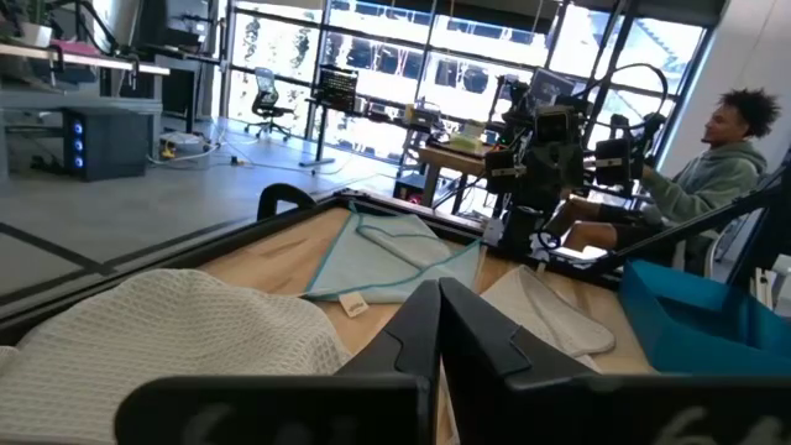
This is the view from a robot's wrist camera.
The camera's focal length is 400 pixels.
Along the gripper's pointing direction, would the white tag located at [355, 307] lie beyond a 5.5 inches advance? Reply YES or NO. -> YES
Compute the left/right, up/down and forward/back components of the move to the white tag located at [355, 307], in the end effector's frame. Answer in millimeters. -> left 62 millimeters, down 190 millimeters and forward 307 millimeters
